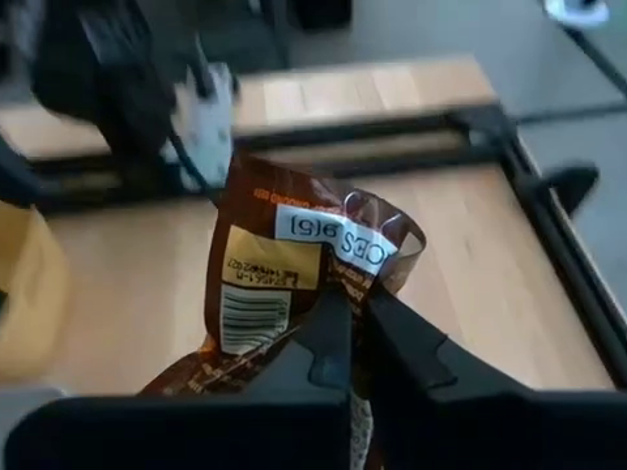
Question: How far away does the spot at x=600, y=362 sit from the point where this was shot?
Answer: approximately 32.9 centimeters

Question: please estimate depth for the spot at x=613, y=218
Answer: approximately 147.0 centimeters

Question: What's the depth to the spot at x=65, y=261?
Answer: approximately 37.4 centimeters

